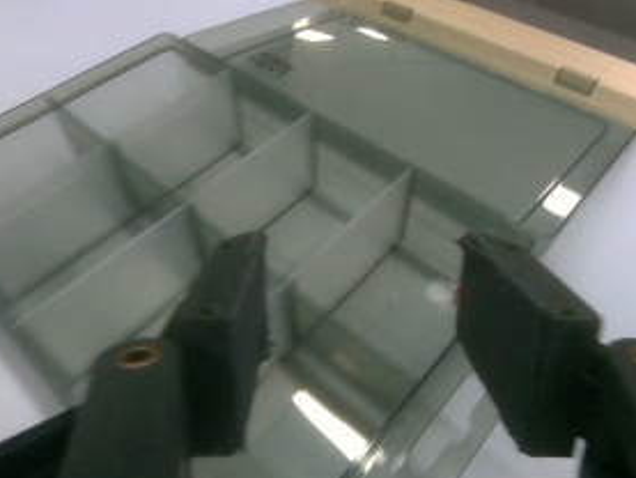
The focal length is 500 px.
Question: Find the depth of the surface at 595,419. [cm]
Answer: That's 6.8 cm.

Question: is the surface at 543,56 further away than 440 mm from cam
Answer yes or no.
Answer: No.

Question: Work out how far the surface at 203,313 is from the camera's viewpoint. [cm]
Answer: The surface at 203,313 sits about 7.0 cm away.

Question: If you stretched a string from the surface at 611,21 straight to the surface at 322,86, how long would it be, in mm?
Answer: It's about 1651 mm.

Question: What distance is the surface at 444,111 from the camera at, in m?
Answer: Roughly 0.258 m from the viewpoint.

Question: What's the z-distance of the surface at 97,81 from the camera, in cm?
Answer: Looks like 22.3 cm.

